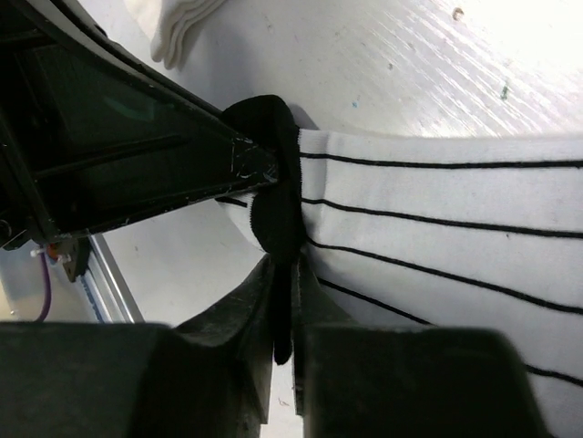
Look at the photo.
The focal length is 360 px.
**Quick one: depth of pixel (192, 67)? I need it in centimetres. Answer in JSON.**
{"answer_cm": 18.4}

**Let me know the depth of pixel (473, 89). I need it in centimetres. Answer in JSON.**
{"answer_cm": 9.9}

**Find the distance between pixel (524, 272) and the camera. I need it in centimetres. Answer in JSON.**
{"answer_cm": 9.7}

